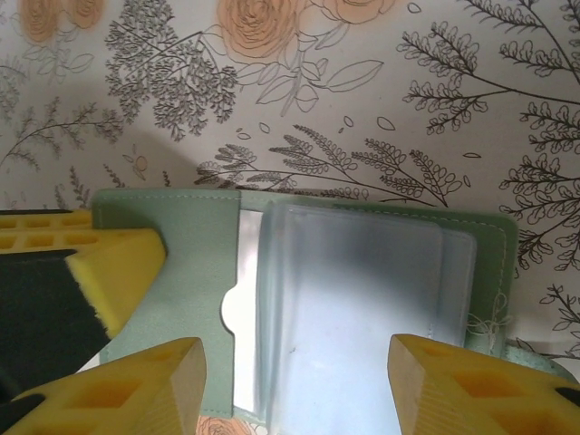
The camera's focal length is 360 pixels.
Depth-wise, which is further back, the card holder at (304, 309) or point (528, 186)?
the card holder at (304, 309)
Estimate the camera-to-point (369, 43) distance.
12.0 centimeters
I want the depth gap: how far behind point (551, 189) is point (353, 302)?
2.5 centimeters
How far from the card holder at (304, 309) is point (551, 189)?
9.0 centimeters
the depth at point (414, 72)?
11.4 centimeters
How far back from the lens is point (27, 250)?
11.0 centimeters
